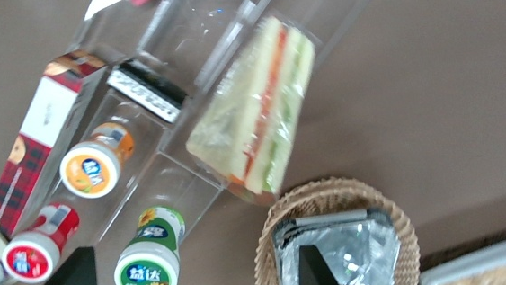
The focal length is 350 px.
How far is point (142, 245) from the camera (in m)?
0.30
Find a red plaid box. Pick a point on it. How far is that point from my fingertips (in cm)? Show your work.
Where the fingertips would meet: pixel (200, 249), depth ~ 15.5 cm
Red plaid box: pixel (71, 77), depth ~ 36.6 cm
Forward = object depth - fingertip depth = 36.6 - 15.5 = 21.1 cm
Right of the fingertips ~ -15.0 cm
Down from the fingertips ~ -10.9 cm
Total distance = sqrt(forward**2 + right**2 + down**2) = sqrt(21.1**2 + (-15.0)**2 + (-10.9)**2) = 28.1 cm
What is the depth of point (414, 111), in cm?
48.1
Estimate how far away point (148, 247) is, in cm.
30.0
